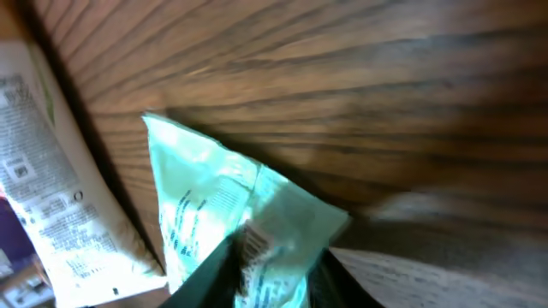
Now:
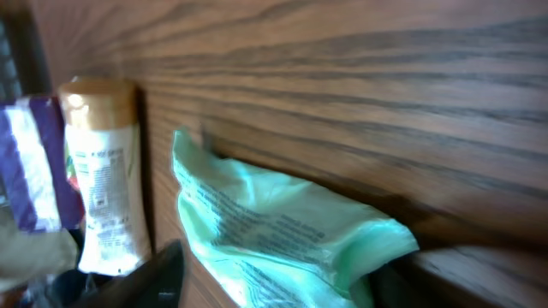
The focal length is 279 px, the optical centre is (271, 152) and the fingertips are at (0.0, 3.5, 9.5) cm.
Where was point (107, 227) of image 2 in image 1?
[54, 213]
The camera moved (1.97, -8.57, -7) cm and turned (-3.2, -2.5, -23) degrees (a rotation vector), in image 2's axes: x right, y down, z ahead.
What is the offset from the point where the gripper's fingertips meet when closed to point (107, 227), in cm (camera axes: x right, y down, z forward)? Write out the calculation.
In image 1: (54, 213)
Lens distortion: small
Without the rotation = (54, 213) rotated by (3.2, 2.5, 23) degrees = (70, 112)
Shift in y = 112 - 227 = -115 px
Pixels from centre = 112 - 152 = -40 px
Depth = (focal length * move down - pixels from centre * move ahead) / shift = (279 * (-8.57) - (-40) * (-7)) / (-115) = (-2391.03 - 280) / (-115) = -2671.03 / (-115) = 23.2 cm
Right of the camera: about -13.8 cm
Down from the camera: about 6.3 cm
From the fingertips = (right, down, depth) - fingertips = (-13.8, 6.3, 23.2) - (0.0, 3.5, 9.5) = (-13.8, 2.8, 13.7) cm
Is that point where the fingertips would close? no
